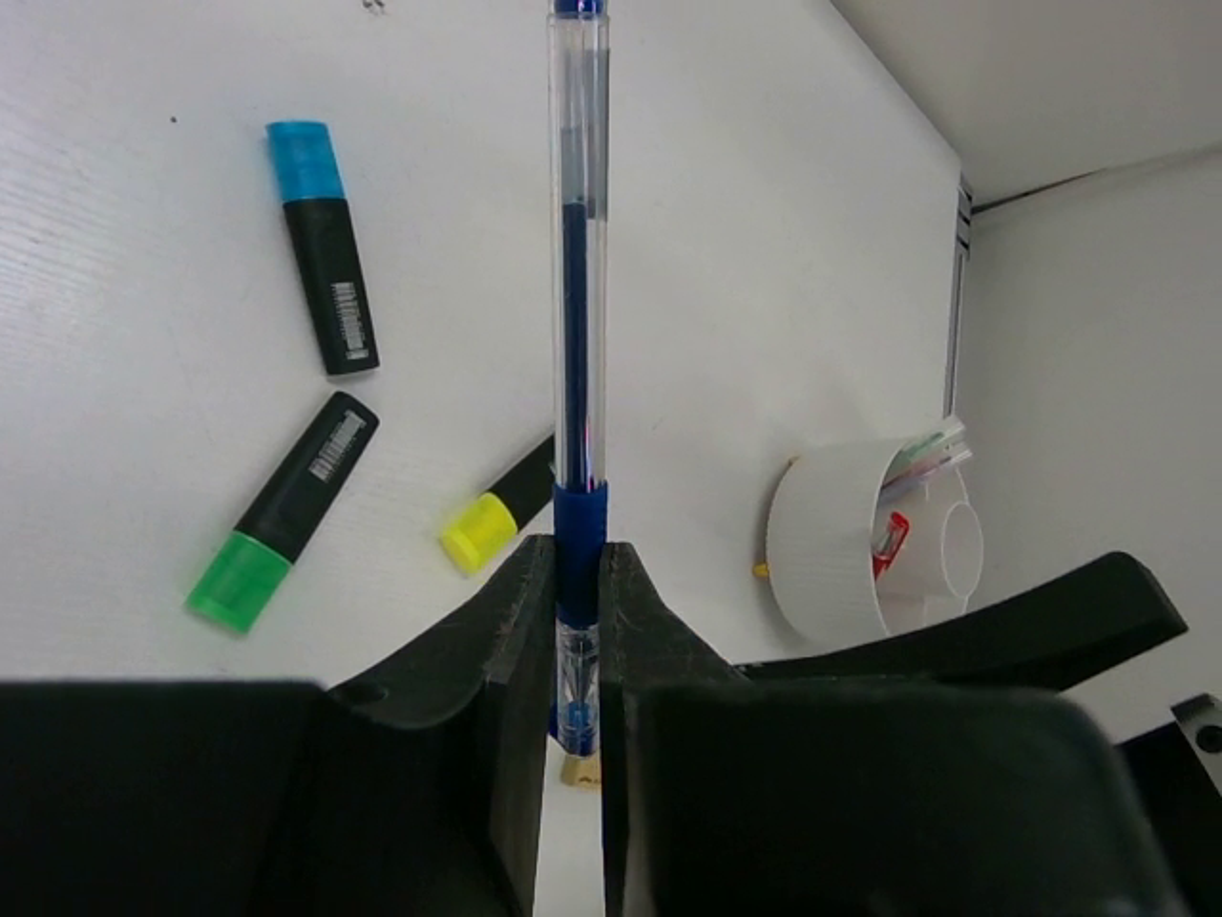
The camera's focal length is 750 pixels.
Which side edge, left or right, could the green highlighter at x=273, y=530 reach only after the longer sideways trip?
right
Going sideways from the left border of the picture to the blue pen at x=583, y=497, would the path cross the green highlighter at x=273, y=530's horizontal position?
yes
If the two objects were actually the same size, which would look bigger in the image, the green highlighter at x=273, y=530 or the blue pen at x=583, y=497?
the blue pen
